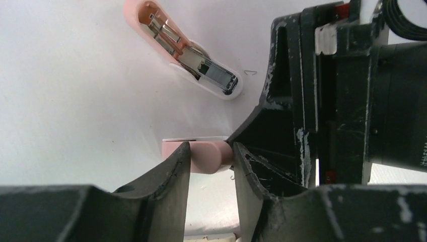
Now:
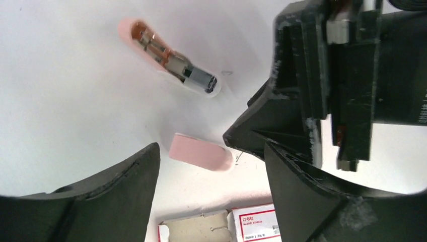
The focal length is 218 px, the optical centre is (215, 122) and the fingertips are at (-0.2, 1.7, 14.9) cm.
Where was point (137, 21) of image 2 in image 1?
[148, 1]
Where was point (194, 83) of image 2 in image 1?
[211, 82]
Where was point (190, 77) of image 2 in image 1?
[207, 74]
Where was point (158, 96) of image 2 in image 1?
[168, 92]
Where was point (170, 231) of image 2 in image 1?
out of view
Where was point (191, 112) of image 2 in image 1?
[204, 114]
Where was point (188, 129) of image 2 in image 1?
[199, 133]
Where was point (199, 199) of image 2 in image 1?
[203, 217]
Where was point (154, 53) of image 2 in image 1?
[166, 42]
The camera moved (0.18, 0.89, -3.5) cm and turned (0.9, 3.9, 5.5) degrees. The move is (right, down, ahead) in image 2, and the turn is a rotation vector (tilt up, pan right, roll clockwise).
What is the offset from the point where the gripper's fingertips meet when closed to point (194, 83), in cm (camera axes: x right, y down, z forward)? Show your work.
Match in image 1: (211, 82)
Lens distortion: small
With the camera's turn undone = (211, 82) rotated by (-0.9, -3.9, -5.5) degrees = (193, 87)
Shift in y = 87 - 83 = 4 px, too small to triangulate
Depth ~ 22.3 cm
Right of the camera = (x - centre x) * depth / focal length = (194 - 215) * 22.3 / 218 = -2.1 cm
Down from the camera = (y - centre y) * depth / focal length = (83 - 122) * 22.3 / 218 = -4.0 cm
From the fingertips = (right, down, depth) - fingertips = (-2.1, -4.0, 22.3) - (-0.2, 1.7, 14.9) = (-1.9, -5.7, 7.4) cm
Between the fingers? no
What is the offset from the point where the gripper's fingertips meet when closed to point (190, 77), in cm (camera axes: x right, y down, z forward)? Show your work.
Match in image 1: (207, 74)
Lens distortion: small
With the camera's turn undone = (207, 74) rotated by (-0.9, -3.9, -5.5) degrees = (188, 79)
Shift in x = 188 - 190 = -2 px, too small to triangulate
Depth ~ 22.2 cm
Right of the camera = (x - centre x) * depth / focal length = (190 - 215) * 22.2 / 218 = -2.5 cm
Down from the camera = (y - centre y) * depth / focal length = (77 - 122) * 22.2 / 218 = -4.6 cm
From the fingertips = (right, down, depth) - fingertips = (-2.5, -4.6, 22.2) - (-0.2, 1.7, 14.9) = (-2.3, -6.3, 7.3) cm
Between the fingers? no
